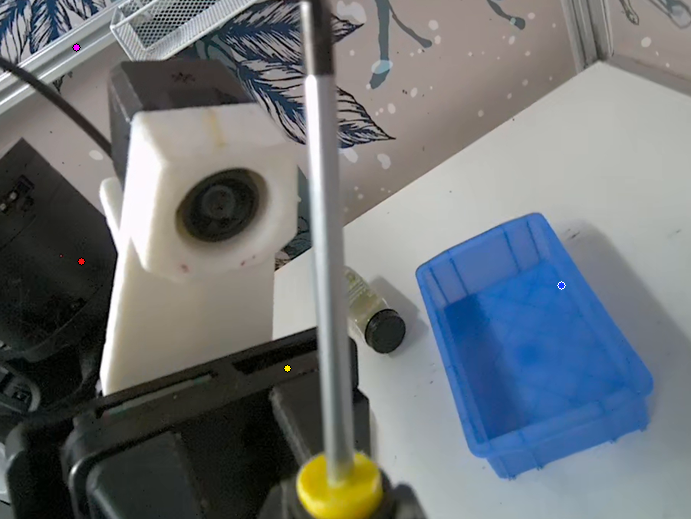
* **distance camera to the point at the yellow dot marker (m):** 0.157
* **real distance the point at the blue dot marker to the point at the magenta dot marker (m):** 0.580
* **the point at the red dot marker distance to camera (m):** 0.193
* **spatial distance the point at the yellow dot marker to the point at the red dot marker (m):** 0.094
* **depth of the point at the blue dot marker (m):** 0.503
